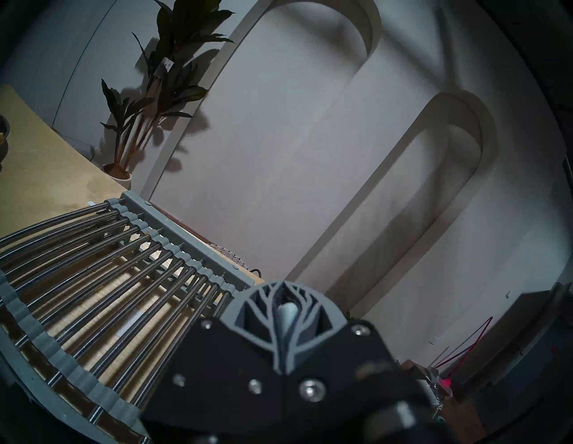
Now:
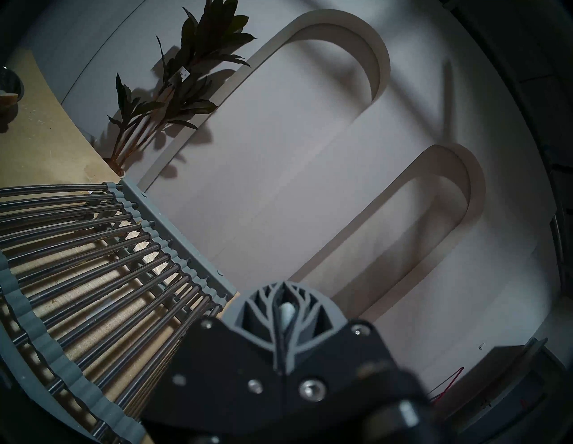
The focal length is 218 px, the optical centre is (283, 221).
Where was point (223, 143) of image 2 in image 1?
[220, 126]
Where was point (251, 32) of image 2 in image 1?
[228, 7]
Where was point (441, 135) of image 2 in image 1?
[444, 81]
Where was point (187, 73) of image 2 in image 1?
[171, 63]
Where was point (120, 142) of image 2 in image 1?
[119, 146]
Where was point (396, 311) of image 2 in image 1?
[420, 268]
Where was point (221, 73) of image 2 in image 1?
[205, 54]
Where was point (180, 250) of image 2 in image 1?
[193, 252]
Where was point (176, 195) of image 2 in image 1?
[185, 187]
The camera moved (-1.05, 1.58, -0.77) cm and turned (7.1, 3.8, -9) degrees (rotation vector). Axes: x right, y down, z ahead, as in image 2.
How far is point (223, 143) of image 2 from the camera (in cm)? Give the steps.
In image 1: (220, 126)
Lens distortion: small
With the camera's turn undone = (220, 126) rotated by (-7.1, -3.8, 9) degrees = (221, 146)
Parallax in y = 146 − 143 = 3 px, too small to triangulate
Depth ≈ 163.1 cm
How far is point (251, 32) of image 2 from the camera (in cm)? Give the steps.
In image 1: (228, 7)
Lens distortion: too large to triangulate
Depth ≈ 128.8 cm
